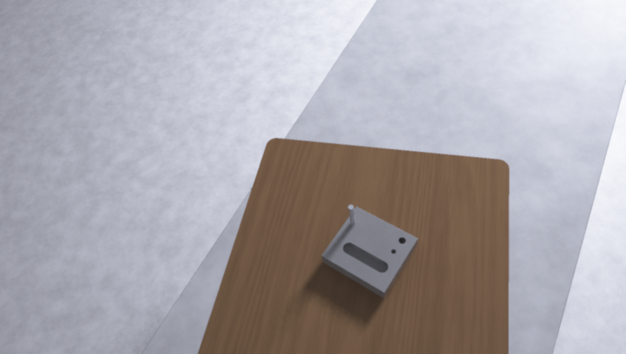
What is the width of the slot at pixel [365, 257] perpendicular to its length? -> 19 millimeters.
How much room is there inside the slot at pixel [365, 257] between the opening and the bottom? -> 11 millimeters.
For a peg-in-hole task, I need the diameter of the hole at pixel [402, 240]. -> 11 millimeters.
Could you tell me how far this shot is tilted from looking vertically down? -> 34°.
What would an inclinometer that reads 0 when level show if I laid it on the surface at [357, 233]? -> 0°.
